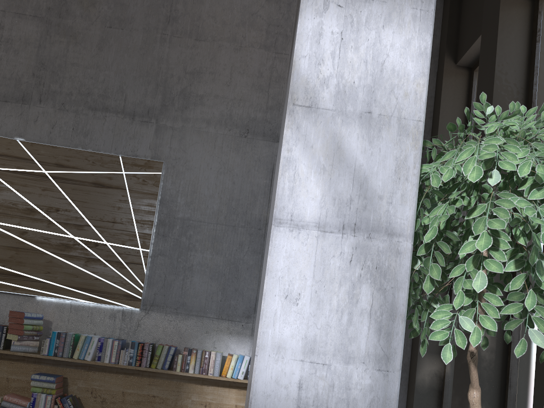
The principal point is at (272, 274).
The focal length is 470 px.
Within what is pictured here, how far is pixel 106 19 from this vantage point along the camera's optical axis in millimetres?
4894

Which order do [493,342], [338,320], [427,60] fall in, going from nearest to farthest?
1. [338,320]
2. [427,60]
3. [493,342]

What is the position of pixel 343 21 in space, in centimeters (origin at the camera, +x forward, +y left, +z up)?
(138, -21, 75)

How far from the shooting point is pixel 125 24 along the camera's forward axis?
4902 millimetres

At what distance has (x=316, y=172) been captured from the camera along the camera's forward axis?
1.33 m

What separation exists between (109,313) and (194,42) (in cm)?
295

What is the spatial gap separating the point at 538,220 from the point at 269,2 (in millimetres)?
4816

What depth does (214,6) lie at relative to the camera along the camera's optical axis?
4982 millimetres

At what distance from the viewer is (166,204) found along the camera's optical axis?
4731 millimetres

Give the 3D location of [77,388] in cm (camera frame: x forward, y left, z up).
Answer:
(448, 187, -110)

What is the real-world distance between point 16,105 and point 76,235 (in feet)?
4.88

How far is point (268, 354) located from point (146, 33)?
4.75m

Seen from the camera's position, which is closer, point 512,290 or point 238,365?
point 512,290

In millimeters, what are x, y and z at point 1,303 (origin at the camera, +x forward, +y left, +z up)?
(4535, 2630, -281)

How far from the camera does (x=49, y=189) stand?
4.64 meters

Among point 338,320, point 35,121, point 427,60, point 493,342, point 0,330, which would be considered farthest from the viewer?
point 35,121

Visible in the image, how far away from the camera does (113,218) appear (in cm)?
466

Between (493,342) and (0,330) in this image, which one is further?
(0,330)

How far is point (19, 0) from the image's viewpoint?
486 cm

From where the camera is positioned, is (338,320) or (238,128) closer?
(338,320)

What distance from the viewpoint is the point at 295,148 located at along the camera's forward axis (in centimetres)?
134

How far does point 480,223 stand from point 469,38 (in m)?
4.19

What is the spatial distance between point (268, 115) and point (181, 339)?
2483 millimetres
